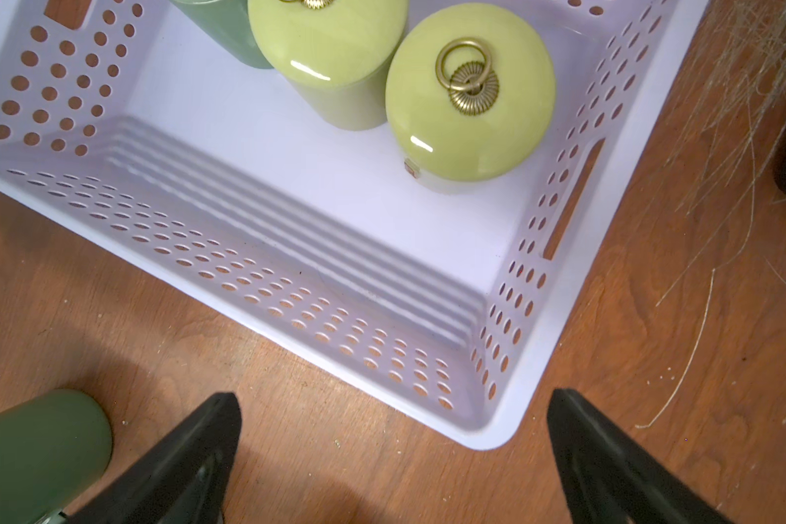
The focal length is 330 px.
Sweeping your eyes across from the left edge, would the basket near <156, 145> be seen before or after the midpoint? before
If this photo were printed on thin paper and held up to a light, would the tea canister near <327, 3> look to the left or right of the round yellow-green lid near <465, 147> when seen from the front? left
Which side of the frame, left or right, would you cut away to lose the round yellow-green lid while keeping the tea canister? right
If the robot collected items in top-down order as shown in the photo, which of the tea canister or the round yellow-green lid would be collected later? the round yellow-green lid
